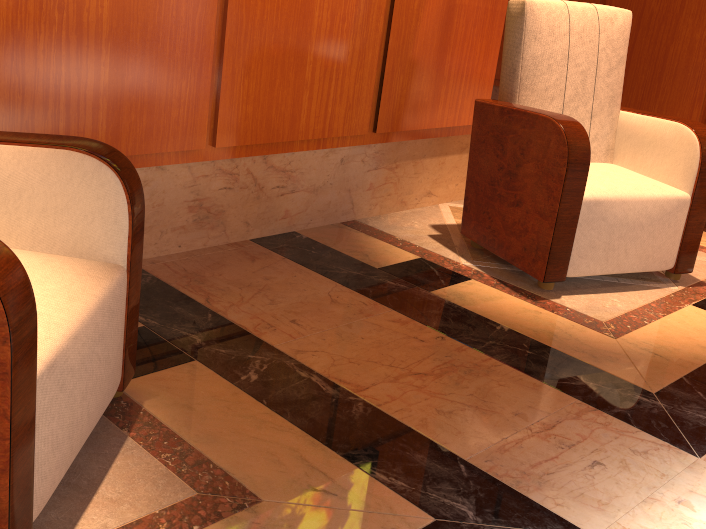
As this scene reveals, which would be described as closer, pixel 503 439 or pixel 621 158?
pixel 503 439

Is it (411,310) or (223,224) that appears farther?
(223,224)

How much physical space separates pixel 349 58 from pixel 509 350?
128 centimetres

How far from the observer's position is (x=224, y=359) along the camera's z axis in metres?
2.33

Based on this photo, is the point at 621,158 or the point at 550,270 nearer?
the point at 550,270

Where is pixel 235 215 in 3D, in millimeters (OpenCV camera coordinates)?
(-419, -175, 3145)

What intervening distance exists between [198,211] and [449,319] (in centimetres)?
93

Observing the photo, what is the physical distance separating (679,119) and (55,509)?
2.64 metres

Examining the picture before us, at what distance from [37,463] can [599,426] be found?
138 centimetres

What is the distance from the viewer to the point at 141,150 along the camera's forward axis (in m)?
2.72

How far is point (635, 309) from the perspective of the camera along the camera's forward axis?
3.08 m

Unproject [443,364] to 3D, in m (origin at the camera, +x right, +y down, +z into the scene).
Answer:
(0.25, 0.28, 2.47)

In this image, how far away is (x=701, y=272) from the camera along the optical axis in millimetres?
3578

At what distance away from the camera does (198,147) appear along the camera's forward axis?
287 cm

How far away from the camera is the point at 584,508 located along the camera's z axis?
1.92 metres

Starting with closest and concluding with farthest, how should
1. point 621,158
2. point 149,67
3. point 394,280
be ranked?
point 149,67 < point 394,280 < point 621,158

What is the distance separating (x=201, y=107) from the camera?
2.83 metres

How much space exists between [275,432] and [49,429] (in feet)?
2.05

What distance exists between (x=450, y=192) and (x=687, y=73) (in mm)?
2156

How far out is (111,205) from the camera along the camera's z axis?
186cm

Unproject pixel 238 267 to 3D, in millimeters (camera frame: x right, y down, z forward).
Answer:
(-383, 9, 2955)

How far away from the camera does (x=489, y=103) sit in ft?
10.8

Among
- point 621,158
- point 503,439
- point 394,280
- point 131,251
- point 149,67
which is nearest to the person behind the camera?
point 131,251
